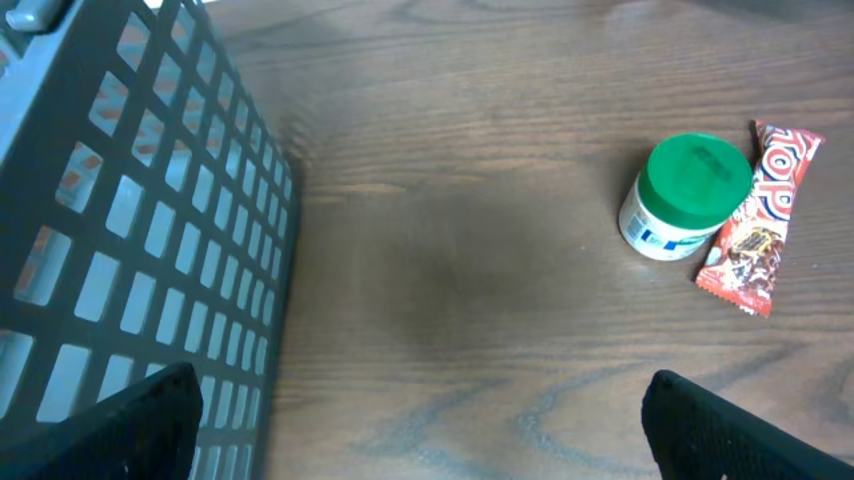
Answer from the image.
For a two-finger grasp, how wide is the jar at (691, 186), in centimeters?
Approximately 6.3 cm
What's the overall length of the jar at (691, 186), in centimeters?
Approximately 9.9 cm
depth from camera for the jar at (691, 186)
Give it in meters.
Approximately 0.288 m
